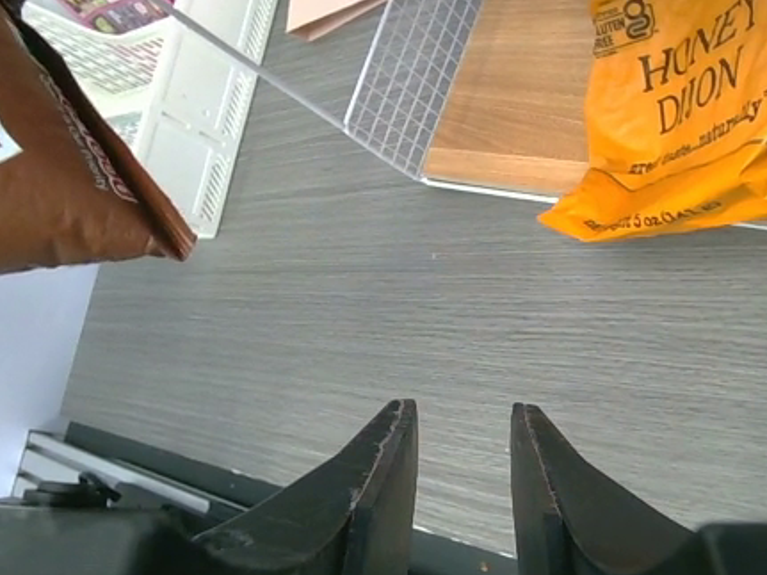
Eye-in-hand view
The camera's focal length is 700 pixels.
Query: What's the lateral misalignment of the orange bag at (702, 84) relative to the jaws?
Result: 10.2 cm to the right
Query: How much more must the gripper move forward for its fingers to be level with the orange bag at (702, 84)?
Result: 19.7 cm
